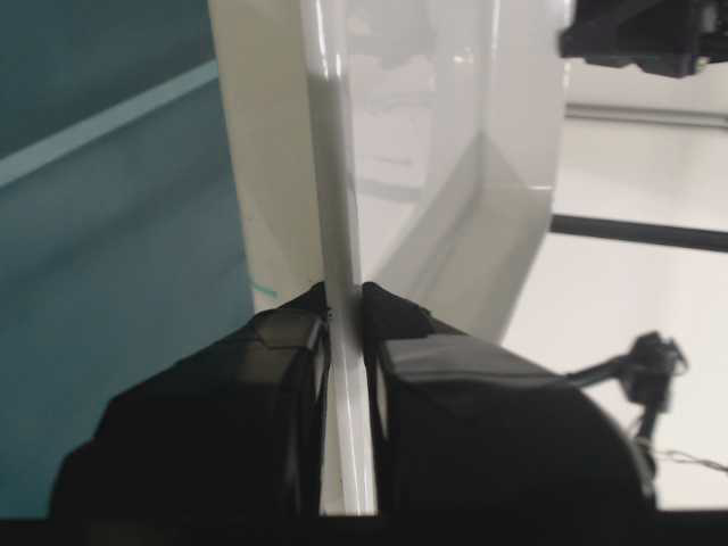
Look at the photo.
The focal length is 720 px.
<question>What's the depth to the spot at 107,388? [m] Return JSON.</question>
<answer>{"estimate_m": 0.453}</answer>
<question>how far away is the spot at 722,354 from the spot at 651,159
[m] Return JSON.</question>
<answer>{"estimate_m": 0.430}</answer>
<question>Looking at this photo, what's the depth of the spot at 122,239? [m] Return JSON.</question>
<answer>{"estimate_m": 0.446}</answer>
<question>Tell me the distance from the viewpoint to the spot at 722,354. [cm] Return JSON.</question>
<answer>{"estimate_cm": 141.3}</answer>
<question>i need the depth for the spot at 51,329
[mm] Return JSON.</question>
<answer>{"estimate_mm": 404}</answer>
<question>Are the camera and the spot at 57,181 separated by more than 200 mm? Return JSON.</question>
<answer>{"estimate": true}</answer>
